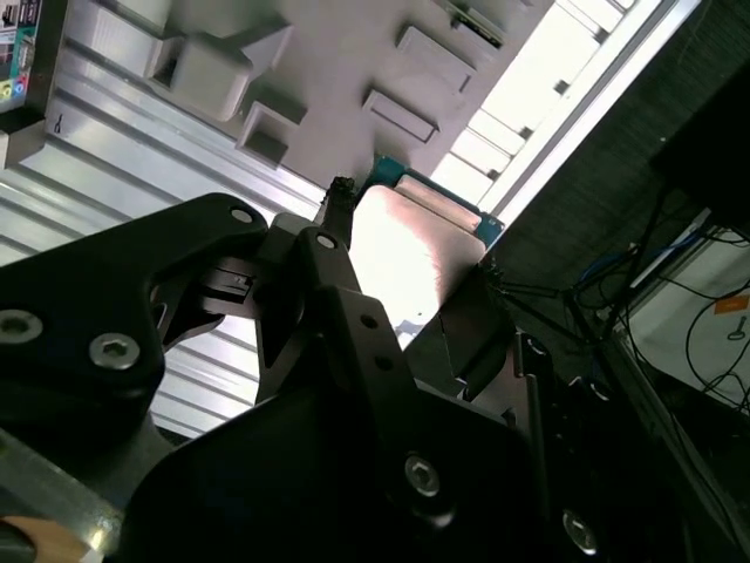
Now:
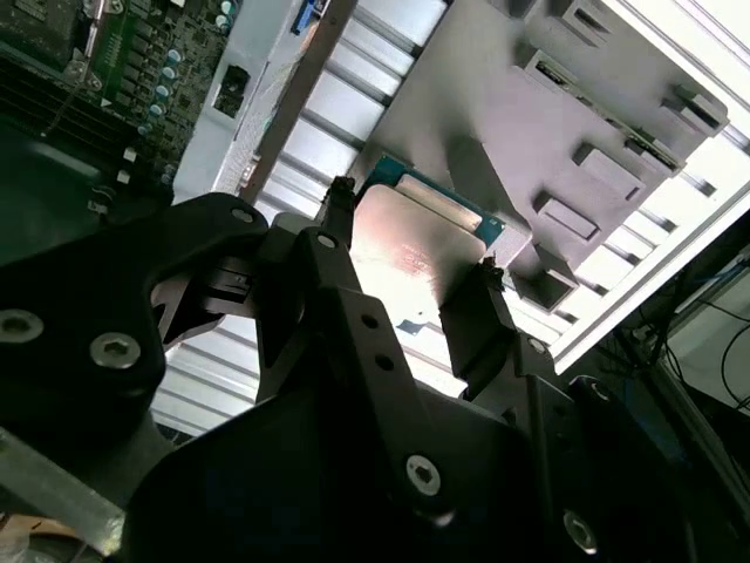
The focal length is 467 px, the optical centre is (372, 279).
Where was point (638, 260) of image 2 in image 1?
[497, 175]
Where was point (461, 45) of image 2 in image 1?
out of view
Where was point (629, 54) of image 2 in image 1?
out of view
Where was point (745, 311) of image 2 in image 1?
[708, 288]
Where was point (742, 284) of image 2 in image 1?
[703, 258]
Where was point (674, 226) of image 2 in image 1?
[530, 132]
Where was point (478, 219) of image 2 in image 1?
moved
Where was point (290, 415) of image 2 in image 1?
on the gripper
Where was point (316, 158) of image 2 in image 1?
[116, 50]
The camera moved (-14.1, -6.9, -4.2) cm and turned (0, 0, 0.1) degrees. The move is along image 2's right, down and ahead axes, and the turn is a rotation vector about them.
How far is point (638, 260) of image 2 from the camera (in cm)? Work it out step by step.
Same point in image 1: (497, 175)
Lens distortion: small
With the camera's turn undone = (497, 175) rotated by (0, 0, -0.1) degrees = (497, 175)
Parallax in x = 497 - 638 = -141 px
Pixels from centre = 497 - 372 = 125 px
Depth = (focal length * move right - pixels from centre * move ahead) / parallax = (467 * (-14.1) - 125 * (-4.2)) / (-141) = (-6584.7 - (-525)) / (-141) = -6059.7 / (-141) = 43.0 cm
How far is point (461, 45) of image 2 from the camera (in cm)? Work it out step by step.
Same point in image 1: out of view, so can't triangulate
Depth by eye: about 32.1 cm
